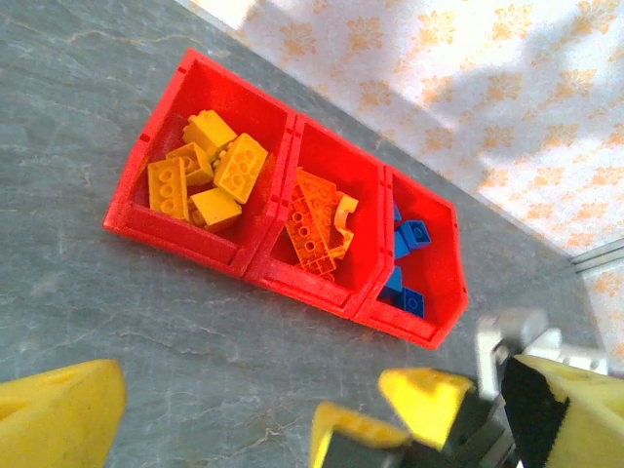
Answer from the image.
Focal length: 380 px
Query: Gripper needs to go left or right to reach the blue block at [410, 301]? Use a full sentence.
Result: Horizontally, the blue block at [410, 301] is offset from the gripper to the right.
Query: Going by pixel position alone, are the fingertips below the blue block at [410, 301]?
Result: Yes.
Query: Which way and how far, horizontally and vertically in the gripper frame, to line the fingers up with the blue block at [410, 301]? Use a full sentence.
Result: In the end effector's frame, pointing the fingers straight at the blue block at [410, 301] calls for a shift of 11.6 cm to the right and 19.6 cm down.
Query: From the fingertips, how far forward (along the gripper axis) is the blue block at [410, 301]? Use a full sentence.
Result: The approach depth from the fingertips to the blue block at [410, 301] is about 30.5 cm.
